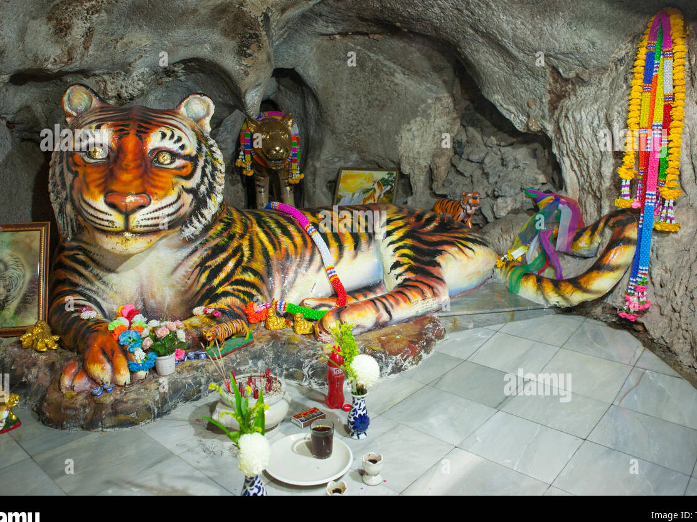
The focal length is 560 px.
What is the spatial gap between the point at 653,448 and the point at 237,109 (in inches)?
178

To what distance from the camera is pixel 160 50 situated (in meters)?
4.32

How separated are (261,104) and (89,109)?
3585 mm

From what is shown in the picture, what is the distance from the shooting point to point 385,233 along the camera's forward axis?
4772mm

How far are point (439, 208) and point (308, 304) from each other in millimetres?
2564

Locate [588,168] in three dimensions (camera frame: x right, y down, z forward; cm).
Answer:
(212, -82, 490)

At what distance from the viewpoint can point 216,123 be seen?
18.7ft

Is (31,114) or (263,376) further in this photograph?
(31,114)

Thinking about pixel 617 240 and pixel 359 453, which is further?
pixel 617 240

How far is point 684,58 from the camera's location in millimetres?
4075

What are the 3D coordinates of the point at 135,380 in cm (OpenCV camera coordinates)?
(-128, 72, 338)

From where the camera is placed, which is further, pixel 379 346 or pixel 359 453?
pixel 379 346

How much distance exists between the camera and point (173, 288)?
12.6ft

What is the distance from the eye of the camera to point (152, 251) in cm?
376

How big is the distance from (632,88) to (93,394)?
4361 mm

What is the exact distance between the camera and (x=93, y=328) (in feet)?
11.5

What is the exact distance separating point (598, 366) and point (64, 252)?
3820 millimetres

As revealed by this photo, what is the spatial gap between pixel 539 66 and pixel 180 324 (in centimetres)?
371

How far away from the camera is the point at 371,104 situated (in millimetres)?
6364

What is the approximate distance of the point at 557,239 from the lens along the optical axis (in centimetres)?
498

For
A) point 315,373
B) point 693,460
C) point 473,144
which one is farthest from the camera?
point 473,144

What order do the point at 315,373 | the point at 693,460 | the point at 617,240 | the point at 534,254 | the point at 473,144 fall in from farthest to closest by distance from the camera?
1. the point at 473,144
2. the point at 534,254
3. the point at 617,240
4. the point at 315,373
5. the point at 693,460

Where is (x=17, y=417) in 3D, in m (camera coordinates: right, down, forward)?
(-1.93, 0.91, 3.28)
